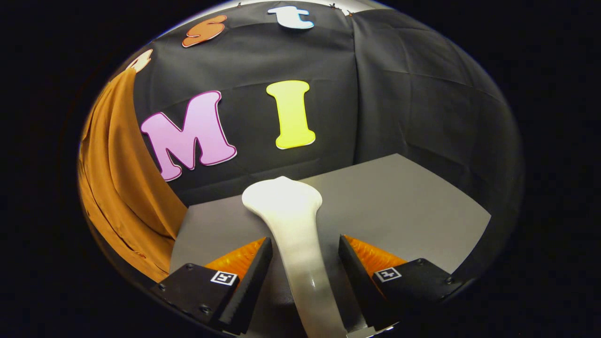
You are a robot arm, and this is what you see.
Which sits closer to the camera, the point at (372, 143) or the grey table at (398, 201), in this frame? The grey table at (398, 201)
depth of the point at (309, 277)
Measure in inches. About 3.9 inches
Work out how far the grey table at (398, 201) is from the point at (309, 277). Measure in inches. About 6.6 inches
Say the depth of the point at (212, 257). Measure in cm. About 13.9 centimetres
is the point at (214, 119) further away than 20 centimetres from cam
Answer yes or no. Yes
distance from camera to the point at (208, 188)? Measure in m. About 0.553 metres
